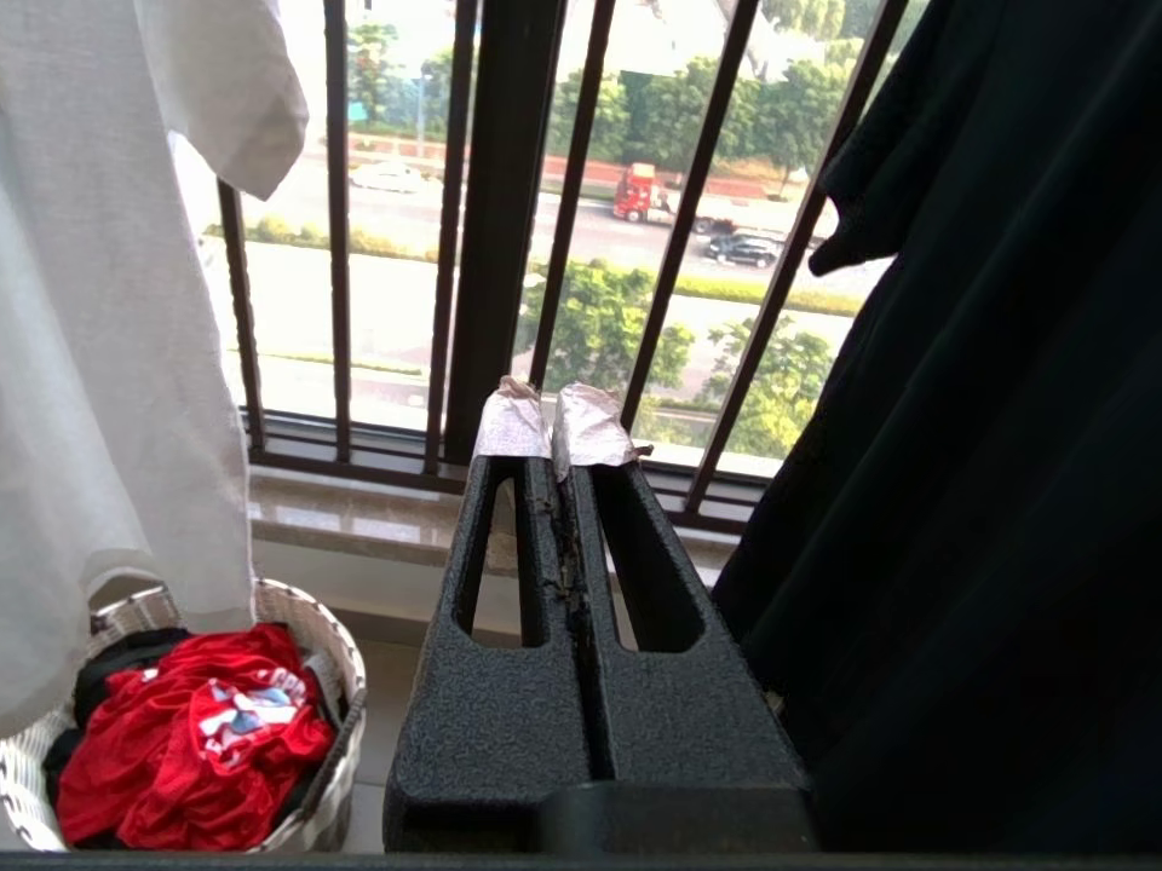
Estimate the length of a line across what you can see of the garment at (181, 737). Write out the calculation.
Real size ≈ 25.9 cm
Edges: (85, 737), (333, 737)
Apparent size = 333 − 85 = 248 px
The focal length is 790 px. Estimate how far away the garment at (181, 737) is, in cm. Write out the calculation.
Distance from the camera = focal length × real size ÷ apparent size = 790 × 25.9 ÷ 248 = 82.5 cm
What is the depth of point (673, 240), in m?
0.853
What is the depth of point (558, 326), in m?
0.984
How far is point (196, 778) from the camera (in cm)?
74.6
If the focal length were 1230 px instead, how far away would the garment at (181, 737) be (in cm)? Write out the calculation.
Distance from the camera = focal length × real size ÷ apparent size = 1230 × 25.9 ÷ 248 = 128.5 cm
